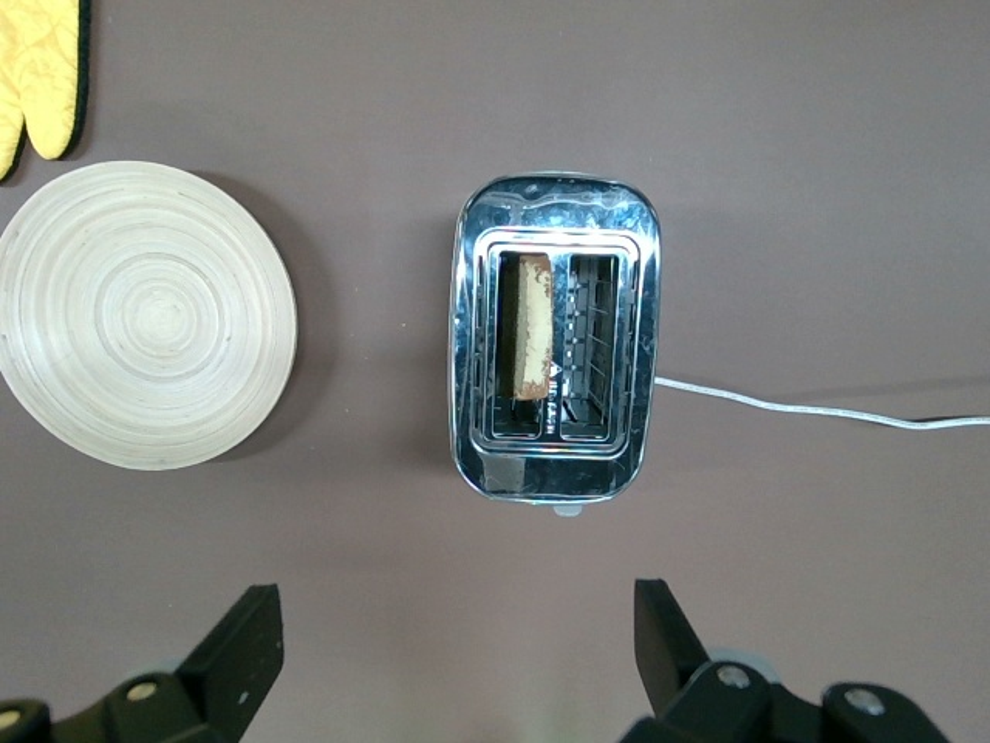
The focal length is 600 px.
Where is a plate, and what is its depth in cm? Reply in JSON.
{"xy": [149, 305], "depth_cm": 60.8}
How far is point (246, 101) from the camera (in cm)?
58.8
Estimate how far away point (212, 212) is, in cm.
57.3
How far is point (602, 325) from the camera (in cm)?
48.2
